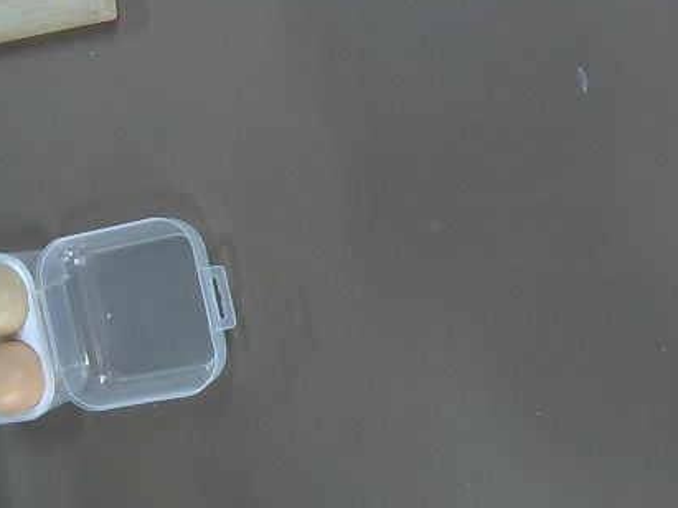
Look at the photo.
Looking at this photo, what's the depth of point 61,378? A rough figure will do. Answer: 458 mm or so.
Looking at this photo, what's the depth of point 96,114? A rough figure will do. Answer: 463 mm or so.
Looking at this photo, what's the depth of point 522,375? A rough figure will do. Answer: 394 mm or so.
